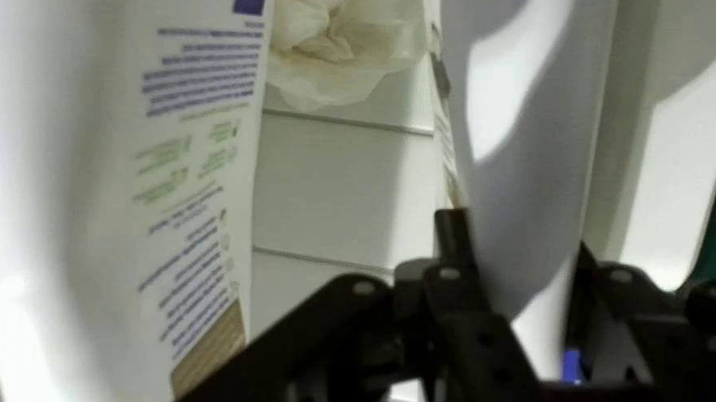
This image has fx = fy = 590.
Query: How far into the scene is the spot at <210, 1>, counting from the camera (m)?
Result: 0.139 m
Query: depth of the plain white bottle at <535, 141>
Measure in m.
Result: 0.128 m
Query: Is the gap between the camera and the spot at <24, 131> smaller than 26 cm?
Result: yes
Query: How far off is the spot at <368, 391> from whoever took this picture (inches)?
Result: 4.8 in
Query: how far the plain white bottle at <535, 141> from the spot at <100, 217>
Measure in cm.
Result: 9.1 cm
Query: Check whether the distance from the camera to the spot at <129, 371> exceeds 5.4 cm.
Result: yes
